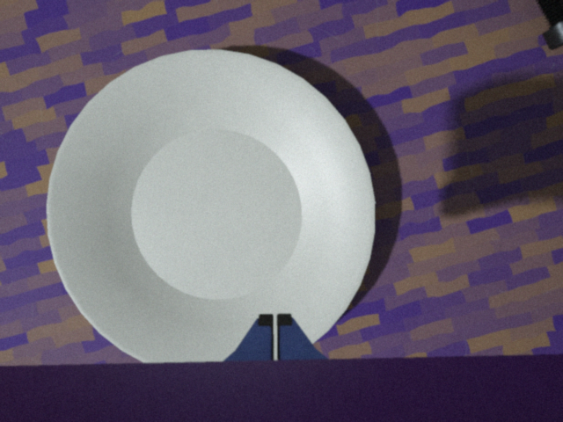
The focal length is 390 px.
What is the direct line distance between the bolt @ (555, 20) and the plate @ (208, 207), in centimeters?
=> 22.4
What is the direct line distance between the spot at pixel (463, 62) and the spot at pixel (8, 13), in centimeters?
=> 27.3
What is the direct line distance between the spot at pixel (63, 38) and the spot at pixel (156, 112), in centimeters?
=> 7.6
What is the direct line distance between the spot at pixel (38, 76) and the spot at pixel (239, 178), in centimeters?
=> 13.7
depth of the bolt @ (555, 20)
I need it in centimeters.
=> 21.8
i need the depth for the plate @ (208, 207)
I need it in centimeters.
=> 23.6
